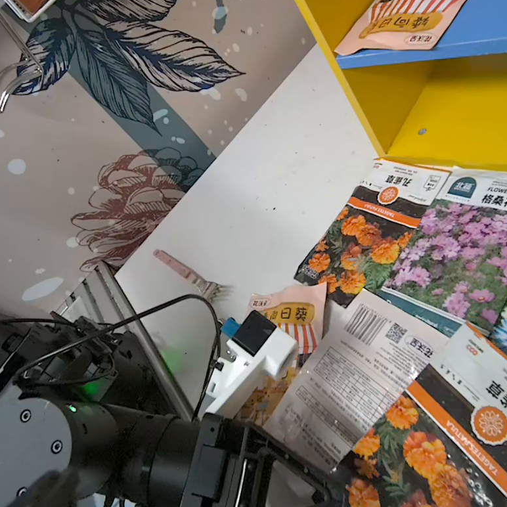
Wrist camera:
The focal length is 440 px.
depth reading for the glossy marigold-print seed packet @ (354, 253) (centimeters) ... 48.0
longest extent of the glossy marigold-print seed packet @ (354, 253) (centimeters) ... 16.7
